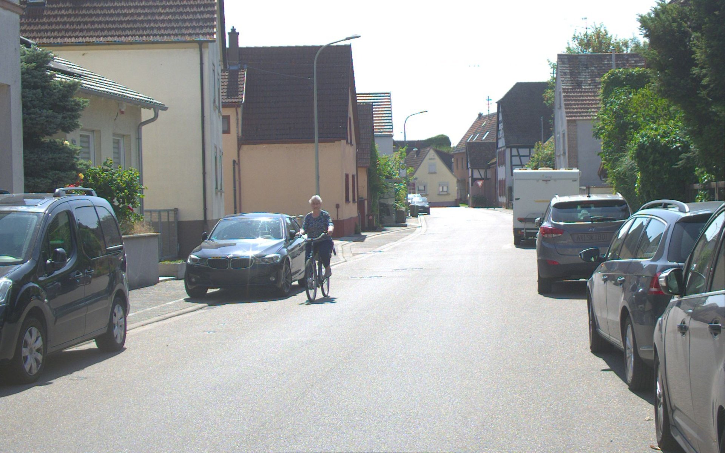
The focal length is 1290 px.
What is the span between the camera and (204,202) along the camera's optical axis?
39.3m

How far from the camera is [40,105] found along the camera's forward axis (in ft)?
64.2

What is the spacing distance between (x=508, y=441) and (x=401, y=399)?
1878 mm

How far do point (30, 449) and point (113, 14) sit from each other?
32.6 meters

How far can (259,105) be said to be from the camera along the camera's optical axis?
2349 inches

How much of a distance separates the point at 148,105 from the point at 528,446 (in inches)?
1003

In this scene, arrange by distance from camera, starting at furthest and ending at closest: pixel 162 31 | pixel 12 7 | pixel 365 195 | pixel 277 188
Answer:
pixel 365 195
pixel 277 188
pixel 162 31
pixel 12 7

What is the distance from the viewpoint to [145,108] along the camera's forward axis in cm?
3333

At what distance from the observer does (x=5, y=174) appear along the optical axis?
19.1 metres

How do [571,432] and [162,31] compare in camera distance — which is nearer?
[571,432]

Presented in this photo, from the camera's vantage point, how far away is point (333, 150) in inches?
2309

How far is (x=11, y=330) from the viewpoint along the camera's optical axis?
11394 millimetres

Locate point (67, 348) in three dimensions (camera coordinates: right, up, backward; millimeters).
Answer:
(-2827, -1219, -12485)

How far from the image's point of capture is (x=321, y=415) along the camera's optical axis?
9.43 metres

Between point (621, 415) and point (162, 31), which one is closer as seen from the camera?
point (621, 415)

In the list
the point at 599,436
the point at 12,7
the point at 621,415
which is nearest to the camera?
the point at 599,436

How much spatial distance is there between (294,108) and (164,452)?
170 feet

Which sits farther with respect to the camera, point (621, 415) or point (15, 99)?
point (15, 99)

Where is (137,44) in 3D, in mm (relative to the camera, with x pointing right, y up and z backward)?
(-6682, 5297, -38887)

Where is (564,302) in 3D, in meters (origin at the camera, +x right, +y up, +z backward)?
(3.13, -1.23, -19.82)

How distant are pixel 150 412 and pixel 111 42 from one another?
30.2m

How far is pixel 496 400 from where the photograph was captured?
10.1m

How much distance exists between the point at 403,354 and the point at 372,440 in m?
5.13
